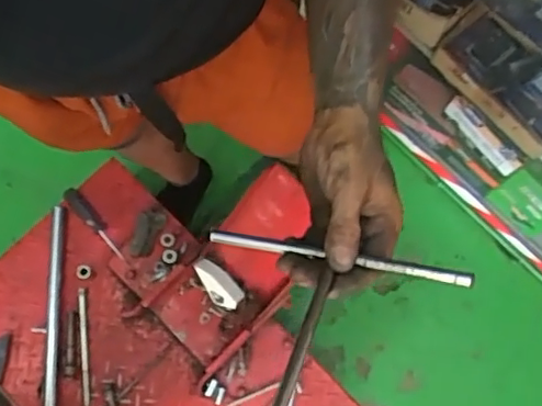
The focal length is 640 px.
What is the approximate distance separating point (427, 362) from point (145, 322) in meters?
0.592

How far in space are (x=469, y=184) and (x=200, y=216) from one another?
1.875 ft

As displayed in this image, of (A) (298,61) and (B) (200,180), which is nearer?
(A) (298,61)

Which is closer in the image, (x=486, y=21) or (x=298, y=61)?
(x=298, y=61)

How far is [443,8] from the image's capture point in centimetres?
104.9

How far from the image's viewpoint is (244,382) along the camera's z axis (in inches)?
45.68

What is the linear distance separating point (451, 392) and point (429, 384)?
47 millimetres

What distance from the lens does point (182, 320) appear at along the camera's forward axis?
117.8cm

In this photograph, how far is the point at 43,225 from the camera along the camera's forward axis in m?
1.222

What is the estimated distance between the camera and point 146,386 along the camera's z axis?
116.2cm

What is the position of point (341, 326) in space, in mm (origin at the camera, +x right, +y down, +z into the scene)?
(147, 257, 1334)

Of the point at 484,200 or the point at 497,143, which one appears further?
the point at 484,200

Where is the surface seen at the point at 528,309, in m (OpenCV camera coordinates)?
(0.544, 0.226, 1.357)

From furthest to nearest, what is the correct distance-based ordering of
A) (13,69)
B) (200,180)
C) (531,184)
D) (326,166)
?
(200,180)
(531,184)
(326,166)
(13,69)

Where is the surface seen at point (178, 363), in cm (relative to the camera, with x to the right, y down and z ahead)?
(-16.9, 29.4, 116.8)

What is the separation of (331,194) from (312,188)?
55mm

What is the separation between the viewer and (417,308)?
135.6cm

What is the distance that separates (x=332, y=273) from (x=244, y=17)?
0.941ft

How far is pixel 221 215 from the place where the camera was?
138.2 centimetres

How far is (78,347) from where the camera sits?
3.826 ft

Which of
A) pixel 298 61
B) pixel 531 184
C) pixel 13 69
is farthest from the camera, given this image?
pixel 531 184

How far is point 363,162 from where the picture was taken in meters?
0.464
